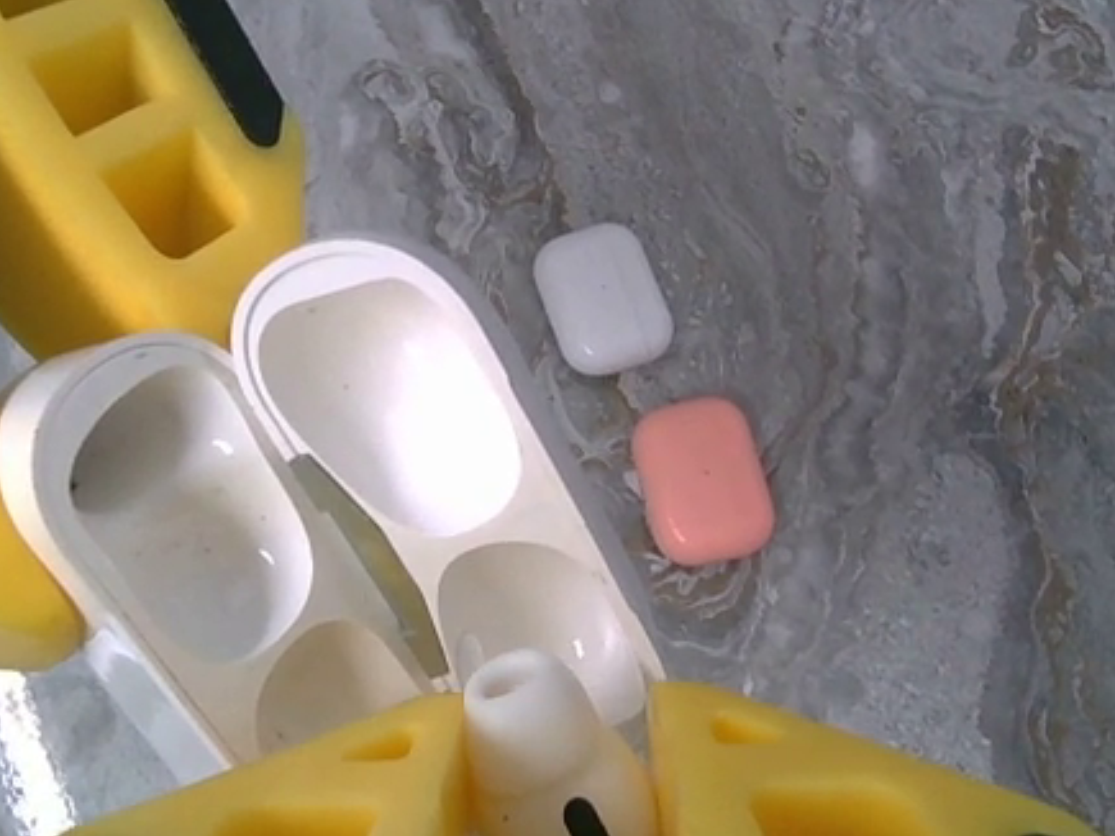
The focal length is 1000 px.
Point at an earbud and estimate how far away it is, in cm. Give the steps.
Location: (560, 788)
Edges: (477, 823), (629, 747)
Span in the image = sqrt((629 - 477)^2 + (823 - 747)^2) = 170 px
Real span ≈ 1.4 cm
Distance = focal length * real span / span in the image = 1000 * 1.4 / 170 = 8.2 cm
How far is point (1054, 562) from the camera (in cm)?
37.2
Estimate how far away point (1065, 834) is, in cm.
6.3
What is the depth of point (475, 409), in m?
0.09
